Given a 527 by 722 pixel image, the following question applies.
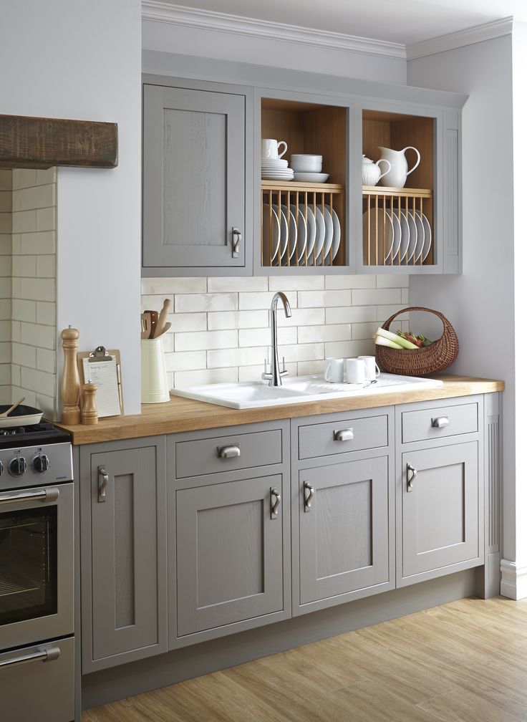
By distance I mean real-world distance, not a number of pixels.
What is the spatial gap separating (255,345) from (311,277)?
48cm

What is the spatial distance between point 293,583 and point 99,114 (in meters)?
1.91

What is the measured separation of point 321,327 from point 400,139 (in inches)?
41.2

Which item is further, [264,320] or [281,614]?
[264,320]

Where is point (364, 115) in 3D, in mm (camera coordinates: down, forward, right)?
(-1174, 3959, 482)

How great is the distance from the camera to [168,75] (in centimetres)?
317

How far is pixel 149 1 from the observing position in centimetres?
345

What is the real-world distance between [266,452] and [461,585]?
4.61 ft

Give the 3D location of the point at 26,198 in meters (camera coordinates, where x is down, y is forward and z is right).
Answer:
(-0.60, 3.04, -0.87)

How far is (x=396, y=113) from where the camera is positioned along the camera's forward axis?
12.7 ft

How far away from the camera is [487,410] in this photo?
388 centimetres

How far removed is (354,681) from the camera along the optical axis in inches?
122

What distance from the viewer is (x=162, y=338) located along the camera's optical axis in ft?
11.3

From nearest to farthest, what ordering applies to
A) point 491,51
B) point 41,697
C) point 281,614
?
point 41,697 → point 281,614 → point 491,51

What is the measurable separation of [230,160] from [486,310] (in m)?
1.49

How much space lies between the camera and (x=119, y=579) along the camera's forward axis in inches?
112

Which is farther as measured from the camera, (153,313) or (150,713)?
(153,313)

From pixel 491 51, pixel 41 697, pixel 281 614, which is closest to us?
pixel 41 697

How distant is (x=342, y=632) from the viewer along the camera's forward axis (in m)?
3.53

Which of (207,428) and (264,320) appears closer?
(207,428)

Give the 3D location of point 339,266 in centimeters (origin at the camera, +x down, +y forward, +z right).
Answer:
(-43, 375, 34)

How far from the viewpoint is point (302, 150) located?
396 centimetres

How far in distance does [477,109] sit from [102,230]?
207 cm
